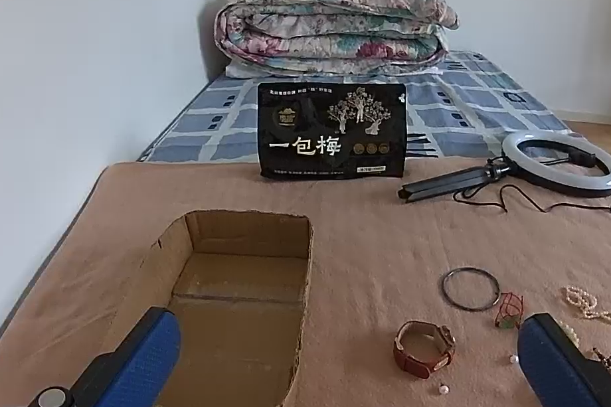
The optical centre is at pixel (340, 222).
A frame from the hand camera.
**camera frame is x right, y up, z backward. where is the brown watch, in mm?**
71, -133, -395

